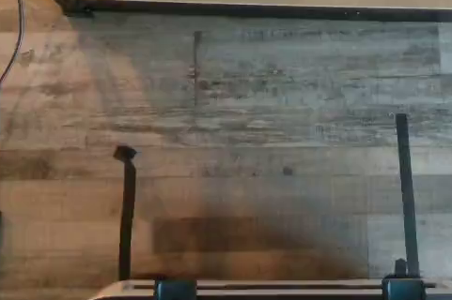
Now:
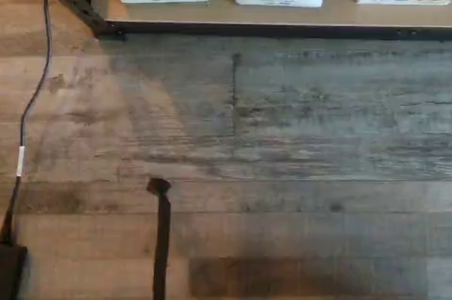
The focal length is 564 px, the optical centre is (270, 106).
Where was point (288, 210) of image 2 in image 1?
[244, 174]
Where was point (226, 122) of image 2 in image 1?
[188, 94]
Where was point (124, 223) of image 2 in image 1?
[92, 187]
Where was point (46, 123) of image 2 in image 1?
[18, 95]
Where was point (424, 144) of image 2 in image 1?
[367, 115]
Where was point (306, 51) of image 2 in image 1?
[262, 29]
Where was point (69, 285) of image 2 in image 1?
[40, 244]
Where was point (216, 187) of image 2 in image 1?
[178, 153]
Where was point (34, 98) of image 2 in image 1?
[6, 72]
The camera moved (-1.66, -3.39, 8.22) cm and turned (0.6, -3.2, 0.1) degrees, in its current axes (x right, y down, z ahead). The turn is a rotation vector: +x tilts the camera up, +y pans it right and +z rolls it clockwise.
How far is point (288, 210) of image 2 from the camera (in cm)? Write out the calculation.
Same point in image 1: (244, 174)
Lens distortion: small
Without the rotation = (244, 174) rotated by (-0.6, 3.2, -0.1) degrees = (276, 180)
Shift in y = 180 - 210 = -30 px
Pixels from centre = 180 - 106 = 74 px
Depth = (focal length · move down - pixels from centre · move ahead) / shift = (564 · (-3.39) - 74 · 8.22) / (-30) = (-1911.96 - 608.28) / (-30) = -2520.24 / (-30) = 84.0 cm
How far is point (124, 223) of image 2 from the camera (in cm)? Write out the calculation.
Same point in image 1: (92, 187)
Lens distortion: small
Without the rotation = (92, 187) rotated by (-0.6, 3.2, -0.1) degrees = (126, 192)
Shift in y = 192 - 223 = -31 px
Pixels from centre = 192 - 106 = 86 px
Depth = (focal length · move down - pixels from centre · move ahead) / shift = (564 · (-3.39) - 86 · 8.22) / (-31) = (-1911.96 - 706.92) / (-31) = -2618.88 / (-31) = 84.5 cm
